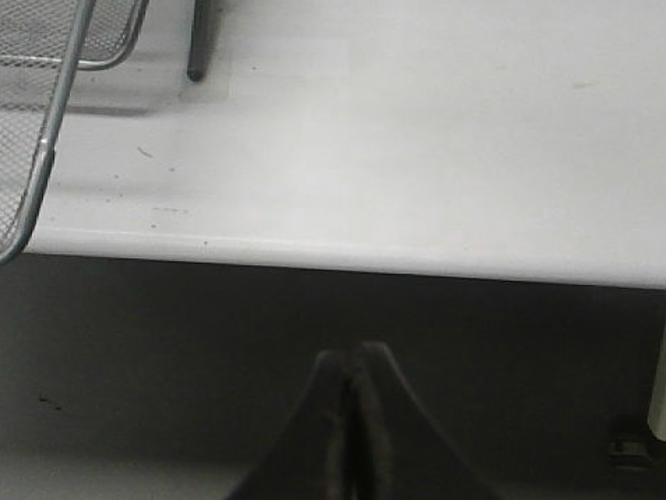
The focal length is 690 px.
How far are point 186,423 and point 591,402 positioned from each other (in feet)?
1.908

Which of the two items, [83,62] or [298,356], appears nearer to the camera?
[83,62]

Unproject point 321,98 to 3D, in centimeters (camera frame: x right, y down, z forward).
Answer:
(-0.7, -9.5, 42.7)

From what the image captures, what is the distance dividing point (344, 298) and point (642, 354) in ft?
1.451

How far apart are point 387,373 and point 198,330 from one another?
991mm

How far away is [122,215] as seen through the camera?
1.311 ft

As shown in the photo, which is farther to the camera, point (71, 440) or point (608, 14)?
point (71, 440)

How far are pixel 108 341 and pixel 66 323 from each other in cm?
7.5

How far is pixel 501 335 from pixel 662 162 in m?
0.642

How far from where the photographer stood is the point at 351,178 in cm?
40.5

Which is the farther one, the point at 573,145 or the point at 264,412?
the point at 264,412

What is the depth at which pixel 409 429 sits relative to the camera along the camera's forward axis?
86 mm

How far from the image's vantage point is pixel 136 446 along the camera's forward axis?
1.022 metres

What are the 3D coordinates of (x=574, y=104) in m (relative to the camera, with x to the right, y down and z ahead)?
(0.149, -0.090, 0.420)

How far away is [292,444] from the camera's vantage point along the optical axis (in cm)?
8.3

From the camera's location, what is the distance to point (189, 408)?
1.032 m

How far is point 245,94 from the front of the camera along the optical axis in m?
0.429

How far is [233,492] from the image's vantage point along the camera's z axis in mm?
75

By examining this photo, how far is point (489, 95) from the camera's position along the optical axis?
1.392ft

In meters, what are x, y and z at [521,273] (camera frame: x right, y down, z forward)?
(0.106, 0.013, 0.385)

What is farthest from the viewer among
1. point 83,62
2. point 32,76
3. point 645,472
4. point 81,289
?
point 81,289

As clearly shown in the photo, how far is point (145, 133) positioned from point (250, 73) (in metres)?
0.076

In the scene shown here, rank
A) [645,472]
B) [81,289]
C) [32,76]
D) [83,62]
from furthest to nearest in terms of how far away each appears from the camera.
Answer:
1. [81,289]
2. [645,472]
3. [32,76]
4. [83,62]
